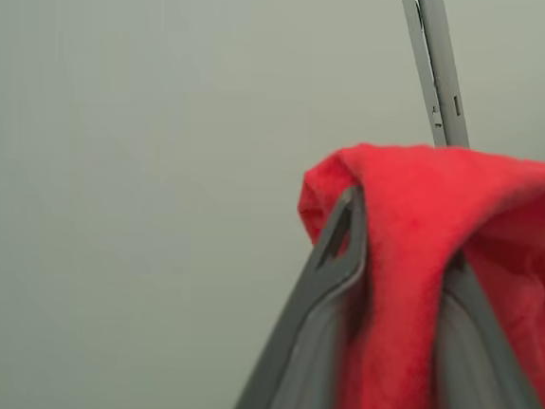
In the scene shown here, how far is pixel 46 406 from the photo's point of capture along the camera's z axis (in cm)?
53.0

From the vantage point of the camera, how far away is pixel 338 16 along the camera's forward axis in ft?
1.961

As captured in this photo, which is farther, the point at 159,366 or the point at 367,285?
the point at 159,366

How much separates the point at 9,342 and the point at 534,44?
3.040ft

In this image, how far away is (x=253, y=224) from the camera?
23.60 inches

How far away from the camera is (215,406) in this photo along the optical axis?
2.041ft

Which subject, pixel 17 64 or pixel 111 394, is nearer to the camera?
pixel 17 64

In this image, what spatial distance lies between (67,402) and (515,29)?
34.43 inches

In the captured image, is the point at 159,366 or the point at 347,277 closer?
the point at 347,277

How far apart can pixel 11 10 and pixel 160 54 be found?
0.129 meters

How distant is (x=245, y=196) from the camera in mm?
589

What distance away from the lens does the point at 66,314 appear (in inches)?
20.45

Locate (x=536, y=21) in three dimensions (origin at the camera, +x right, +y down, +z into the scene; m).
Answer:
(0.513, -0.360, 0.793)

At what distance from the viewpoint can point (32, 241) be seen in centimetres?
49.0

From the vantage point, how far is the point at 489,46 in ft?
2.439

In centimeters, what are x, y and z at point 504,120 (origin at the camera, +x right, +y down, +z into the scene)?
(44.0, -16.1, 80.0)

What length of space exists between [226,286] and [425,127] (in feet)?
1.284

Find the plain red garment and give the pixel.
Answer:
(468,209)
